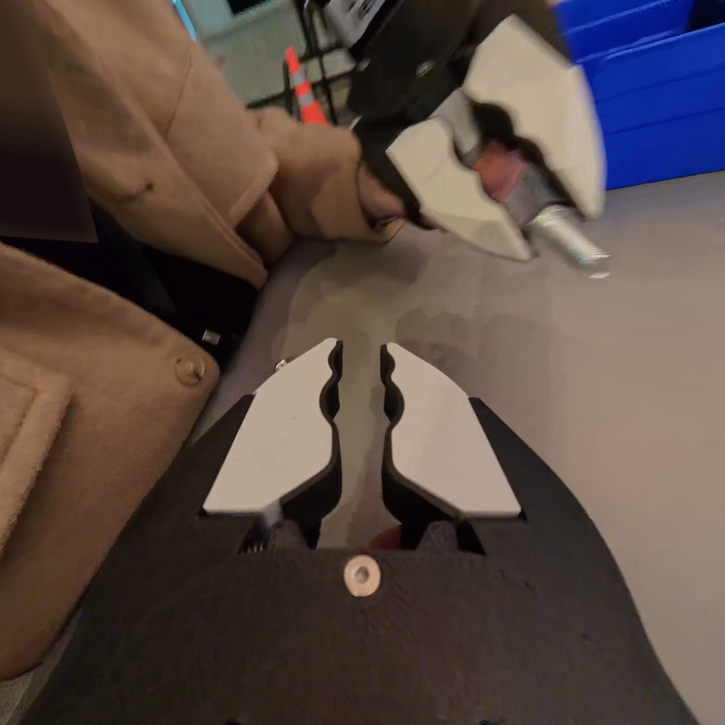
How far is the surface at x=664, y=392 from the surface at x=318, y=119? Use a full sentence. The vector from the surface at x=664, y=392 to the surface at x=318, y=119 has a length of 2847 millimeters.
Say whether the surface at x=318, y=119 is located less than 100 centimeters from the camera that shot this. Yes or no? No.
